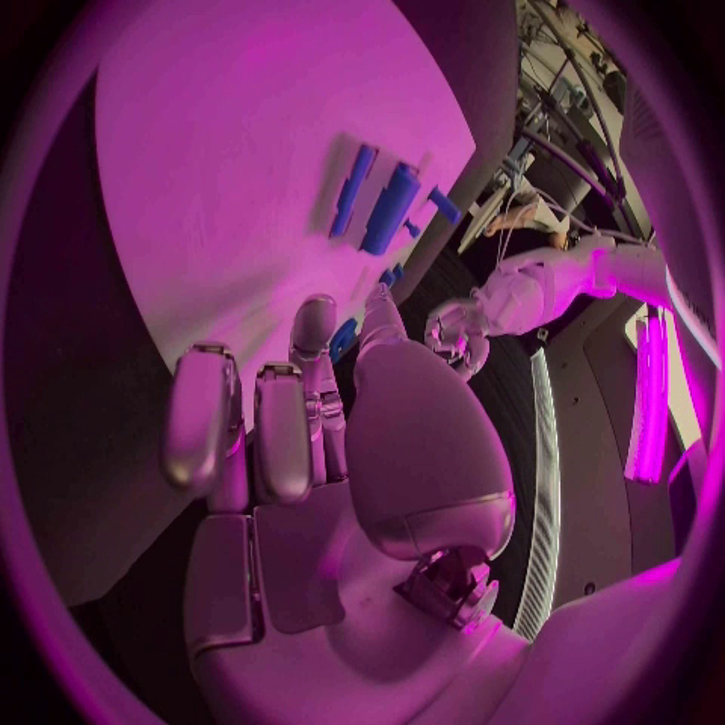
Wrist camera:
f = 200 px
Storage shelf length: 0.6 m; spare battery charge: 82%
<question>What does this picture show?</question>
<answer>It shows a wrist-camera view of a robotic hand near a table with blue parts on it, under a magenta tint.</answer>
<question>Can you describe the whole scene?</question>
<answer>A robotic hand with several jointed fingers reaches towards a pale tabletop where several blue parts are lying. Another robotic hand and arm can be seen off to the right, with cables and equipment behind it. The whole view has a strong pink-purple tint and a dark round border.</answer>
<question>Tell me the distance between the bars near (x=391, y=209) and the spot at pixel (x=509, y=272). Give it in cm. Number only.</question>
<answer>29.1</answer>
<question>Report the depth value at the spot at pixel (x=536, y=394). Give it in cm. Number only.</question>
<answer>175.3</answer>
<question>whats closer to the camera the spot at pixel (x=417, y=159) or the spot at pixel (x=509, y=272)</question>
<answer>spot at pixel (x=417, y=159)</answer>
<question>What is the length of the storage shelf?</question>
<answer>0.6 m</answer>
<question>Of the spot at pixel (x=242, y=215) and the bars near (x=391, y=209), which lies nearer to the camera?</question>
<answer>spot at pixel (x=242, y=215)</answer>
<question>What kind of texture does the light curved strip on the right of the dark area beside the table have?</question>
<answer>Fine ridges or stripes</answer>
